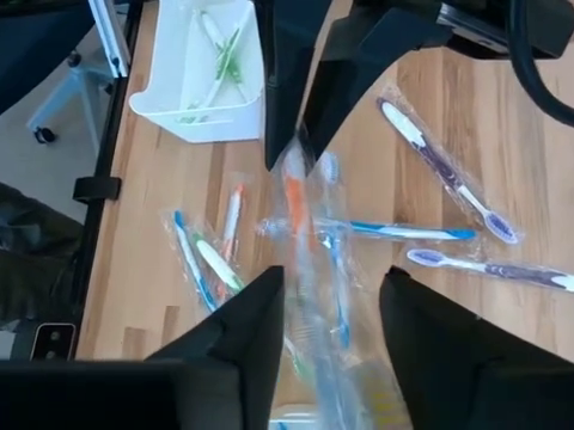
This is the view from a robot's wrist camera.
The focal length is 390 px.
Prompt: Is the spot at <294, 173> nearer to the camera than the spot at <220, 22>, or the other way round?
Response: the spot at <294, 173>

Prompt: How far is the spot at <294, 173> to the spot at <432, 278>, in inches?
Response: 9.4 in

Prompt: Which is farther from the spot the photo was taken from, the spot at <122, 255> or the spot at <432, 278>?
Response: the spot at <122, 255>

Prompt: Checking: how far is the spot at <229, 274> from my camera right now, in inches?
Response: 14.8 in

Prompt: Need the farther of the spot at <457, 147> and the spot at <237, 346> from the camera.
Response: the spot at <457, 147>

